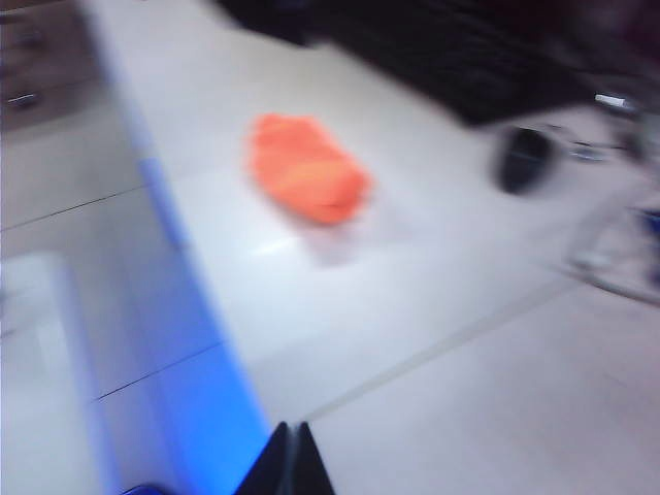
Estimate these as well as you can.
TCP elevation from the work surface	12 in
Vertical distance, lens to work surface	16 in
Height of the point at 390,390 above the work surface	0 in
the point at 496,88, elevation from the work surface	2 in
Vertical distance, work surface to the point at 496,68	2 in
